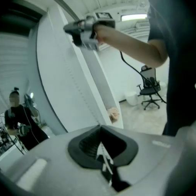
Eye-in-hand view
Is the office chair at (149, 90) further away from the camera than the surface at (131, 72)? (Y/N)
N
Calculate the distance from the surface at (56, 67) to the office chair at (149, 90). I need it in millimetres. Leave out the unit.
1984
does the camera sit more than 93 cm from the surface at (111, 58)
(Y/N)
Y
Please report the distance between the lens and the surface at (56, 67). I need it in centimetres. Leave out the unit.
26.6
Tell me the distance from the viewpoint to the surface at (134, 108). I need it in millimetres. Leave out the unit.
1679
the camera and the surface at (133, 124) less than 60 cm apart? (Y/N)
N
